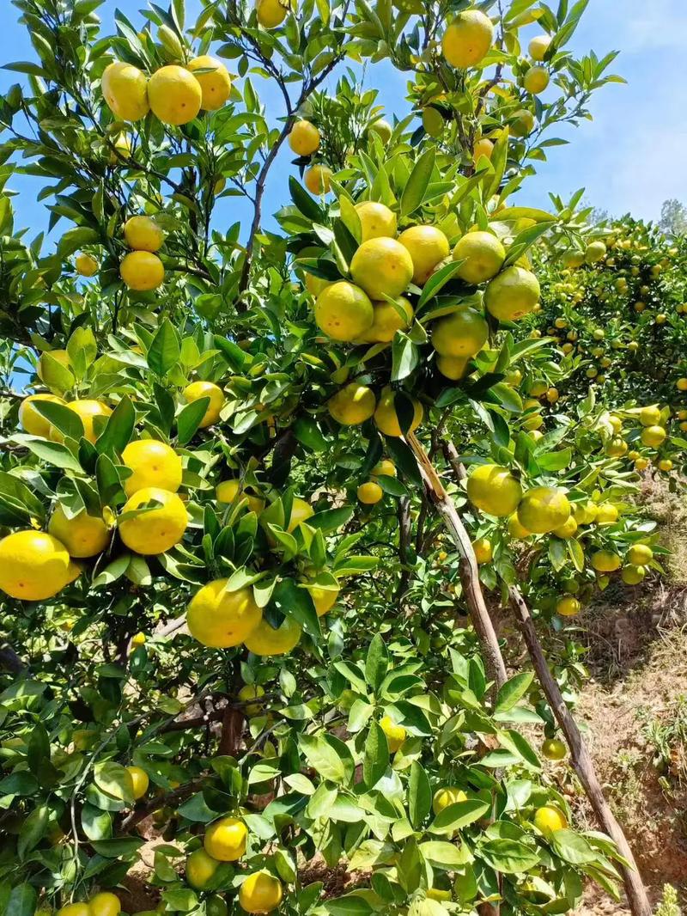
Q: Distance of the green leaf at [374, 755] from the lens? No need to be exact.
A: 72 cm
Q: Give an estimate of the distance between the cluster of citrus fruit at [416, 266] and the green leaf at [374, 755]. No need to be exact.
A: 52 cm
Q: Range to the yellow citrus fruit at [221, 614]? No need to be exact.
A: 65 cm
Q: what depth is the leaning wooden stake at [465, 564] at
No need to be exact.
A: 81 cm
